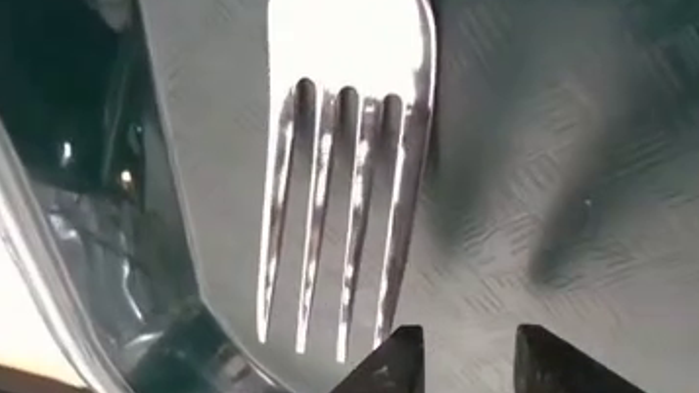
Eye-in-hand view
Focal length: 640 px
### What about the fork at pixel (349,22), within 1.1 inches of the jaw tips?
No.

